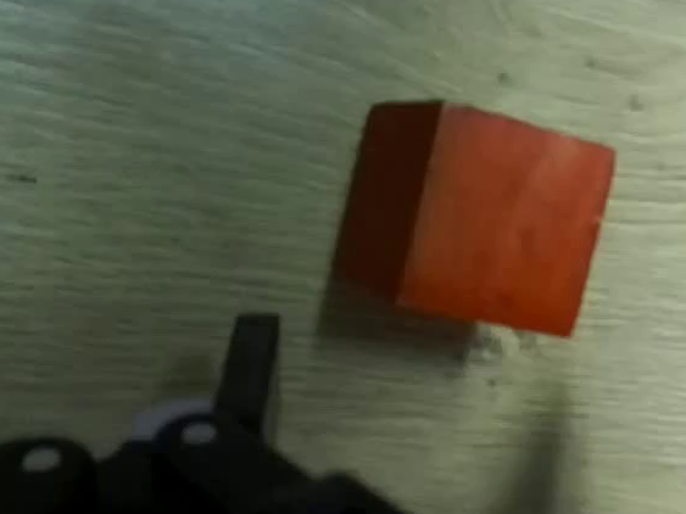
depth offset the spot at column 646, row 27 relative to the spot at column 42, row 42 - 1.7 inches
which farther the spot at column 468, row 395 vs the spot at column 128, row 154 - the spot at column 468, row 395
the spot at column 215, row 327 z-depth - 7.5 inches
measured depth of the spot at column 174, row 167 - 7.2 inches
